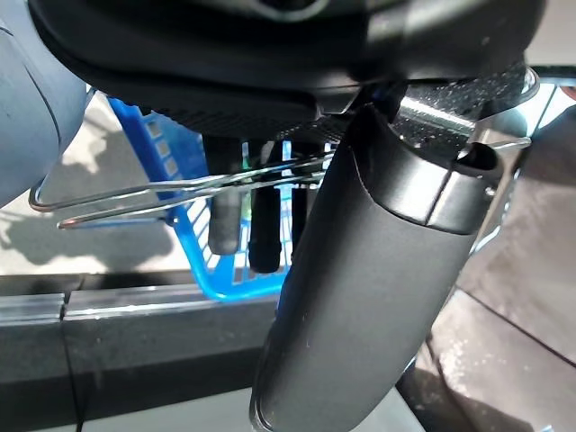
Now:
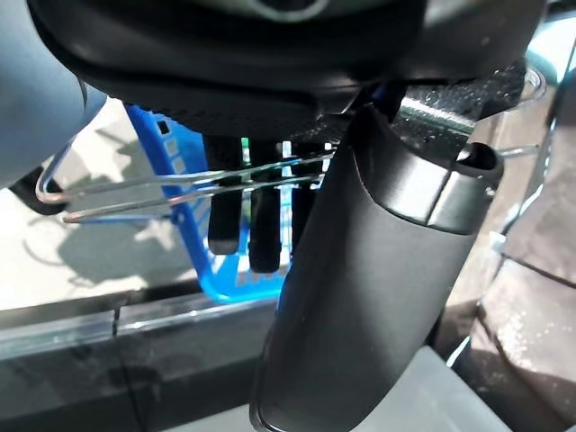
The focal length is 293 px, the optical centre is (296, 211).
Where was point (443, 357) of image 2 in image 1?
hidden
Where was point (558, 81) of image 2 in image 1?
[528, 134]
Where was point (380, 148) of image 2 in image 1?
on the gripper
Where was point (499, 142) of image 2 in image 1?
hidden
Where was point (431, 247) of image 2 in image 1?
on the gripper
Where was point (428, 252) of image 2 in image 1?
on the gripper
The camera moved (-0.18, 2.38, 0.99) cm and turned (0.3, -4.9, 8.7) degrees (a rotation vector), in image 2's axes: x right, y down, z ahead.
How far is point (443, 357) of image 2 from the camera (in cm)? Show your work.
Same point in image 1: hidden, so can't triangulate
Depth ≈ 96.9 cm
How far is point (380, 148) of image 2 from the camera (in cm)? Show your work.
Same point in image 1: it moves with the camera, so can't triangulate
Depth ≈ 5.7 cm
